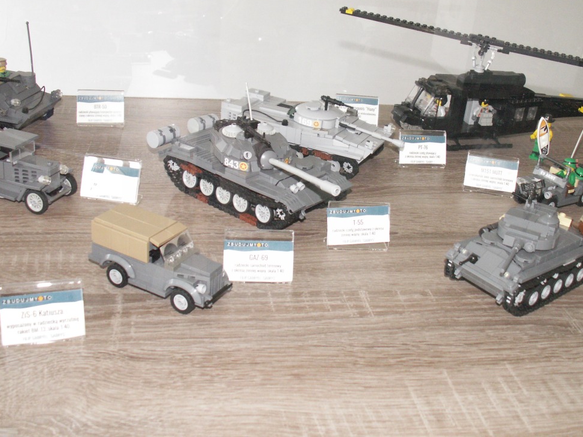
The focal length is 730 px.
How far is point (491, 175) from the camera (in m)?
0.754
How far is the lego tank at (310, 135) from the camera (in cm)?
79.8
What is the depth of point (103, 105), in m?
0.816
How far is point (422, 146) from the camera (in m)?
0.799
